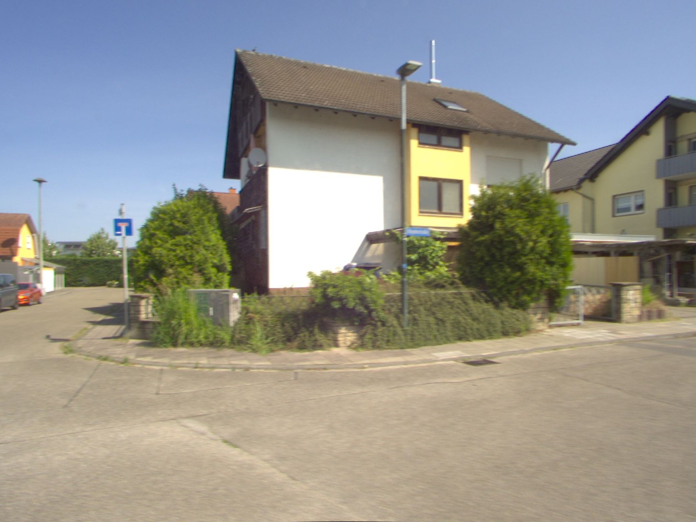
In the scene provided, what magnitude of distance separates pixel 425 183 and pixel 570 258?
7.46m

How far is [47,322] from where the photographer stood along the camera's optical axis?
1500cm

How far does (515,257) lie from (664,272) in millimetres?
12042

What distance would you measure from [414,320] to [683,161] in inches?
963

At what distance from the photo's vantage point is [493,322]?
9.05 meters

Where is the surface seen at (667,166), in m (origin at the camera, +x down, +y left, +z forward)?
(-5.28, -18.62, 25.20)

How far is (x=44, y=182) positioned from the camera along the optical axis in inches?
1671

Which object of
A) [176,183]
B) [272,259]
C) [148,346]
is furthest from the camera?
[176,183]

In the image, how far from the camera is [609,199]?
2883 cm

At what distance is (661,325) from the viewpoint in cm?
1101

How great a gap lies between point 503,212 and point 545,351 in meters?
3.07

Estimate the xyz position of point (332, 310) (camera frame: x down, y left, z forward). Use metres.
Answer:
(0.90, 0.30, 8.04)

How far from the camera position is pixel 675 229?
25.9 meters

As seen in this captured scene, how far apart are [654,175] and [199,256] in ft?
88.4

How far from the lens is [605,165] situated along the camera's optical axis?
1129 inches

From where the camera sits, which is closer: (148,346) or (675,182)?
(148,346)

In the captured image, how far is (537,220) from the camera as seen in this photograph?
9340mm

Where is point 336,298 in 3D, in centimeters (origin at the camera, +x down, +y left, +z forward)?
(66, 21, 786)

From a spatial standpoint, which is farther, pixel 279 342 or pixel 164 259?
pixel 164 259

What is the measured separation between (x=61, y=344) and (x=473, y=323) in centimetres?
931

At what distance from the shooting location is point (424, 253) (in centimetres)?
1350

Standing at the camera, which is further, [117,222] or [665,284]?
[665,284]

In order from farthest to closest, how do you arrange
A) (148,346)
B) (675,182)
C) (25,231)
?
(25,231)
(675,182)
(148,346)
